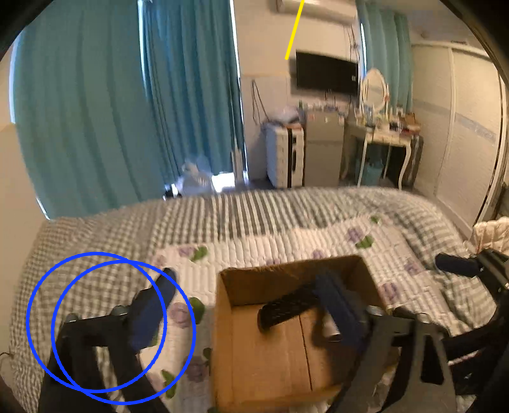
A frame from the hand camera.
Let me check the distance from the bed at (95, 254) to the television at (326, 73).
Approximately 221.4 cm
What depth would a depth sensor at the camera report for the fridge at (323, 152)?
Approximately 165.4 cm
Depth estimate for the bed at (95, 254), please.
Approximately 32.3 cm
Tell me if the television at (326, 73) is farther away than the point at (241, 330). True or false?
True
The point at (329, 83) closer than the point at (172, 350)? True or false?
False
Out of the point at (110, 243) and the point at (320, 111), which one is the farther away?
The point at (320, 111)
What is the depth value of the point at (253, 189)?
Approximately 203.7 cm
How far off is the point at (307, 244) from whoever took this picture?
Approximately 39.2 cm
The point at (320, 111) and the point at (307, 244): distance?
Approximately 158.6 cm
